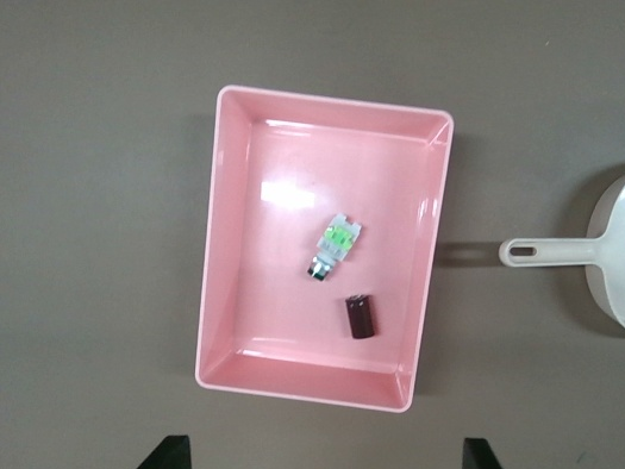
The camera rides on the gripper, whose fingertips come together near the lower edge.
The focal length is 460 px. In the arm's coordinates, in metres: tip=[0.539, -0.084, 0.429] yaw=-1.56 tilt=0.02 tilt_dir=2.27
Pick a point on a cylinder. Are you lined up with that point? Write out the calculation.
Cylinder: pixel (360, 316)
Where the gripper would land: (354, 306)
Offset right in the picture ≈ 0.007 m
Offset up in the picture ≈ -0.012 m
Picture right, in the arm's axes = (cos(yaw), sin(yaw)) = (cos(-1.56), sin(-1.56)) = (0.011, -1.000)
Picture up, in the arm's axes = (-sin(yaw), cos(yaw)) = (1.000, 0.011)
Move = offset right × picture right + offset up × picture up = 0.007 × (0.011, -1.000) + (-0.012) × (1.000, 0.011) = (-0.012, -0.007) m
Target = tip + move = (0.539, -0.084) + (-0.012, -0.007) = (0.527, -0.091) m
Length of the move = √((-0.012)² + (-0.007)²) = 0.014 m
Lined up (within 0.02 m)? 0.014 < 0.02, so yes
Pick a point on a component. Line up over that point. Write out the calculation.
Component: pixel (332, 248)
Where the gripper would land: (354, 306)
Offset right in the picture ≈ -0.024 m
Offset up in the picture ≈ 0.073 m
Picture right, in the arm's axes = (cos(yaw), sin(yaw)) = (cos(-1.56), sin(-1.56)) = (0.011, -1.000)
Picture up, in the arm's axes = (-sin(yaw), cos(yaw)) = (1.000, 0.011)
Move = offset right × picture right + offset up × picture up = -0.024 × (0.011, -1.000) + 0.073 × (1.000, 0.011) = (0.073, 0.025) m
Target = tip + move = (0.539, -0.084) + (0.073, 0.025) = (0.612, -0.059) m
Length of the move = √(0.073² + 0.025²) = 0.077 m
Lined up before the move (within 0.02 m)? 0.077 ≥ 0.02, so no
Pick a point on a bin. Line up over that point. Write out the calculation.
Bin: pixel (279, 323)
Where the gripper would land: (354, 306)
Offset right in the picture ≈ -0.098 m
Offset up in the picture ≈ -0.023 m
Picture right, in the arm's axes = (cos(yaw), sin(yaw)) = (cos(-1.56), sin(-1.56)) = (0.011, -1.000)
Picture up, in the arm's axes = (-sin(yaw), cos(yaw)) = (1.000, 0.011)
Move = offset right × picture right + offset up × picture up = -0.098 × (0.011, -1.000) + (-0.023) × (1.000, 0.011) = (-0.024, 0.098) m
Target = tip + move = (0.539, -0.084) + (-0.024, 0.098) = (0.515, 0.014) m
Length of the move = √((-0.024)² + 0.098²) = 0.101 m
Lined up before the move (within 0.02 m)? 0.101 ≥ 0.02, so no
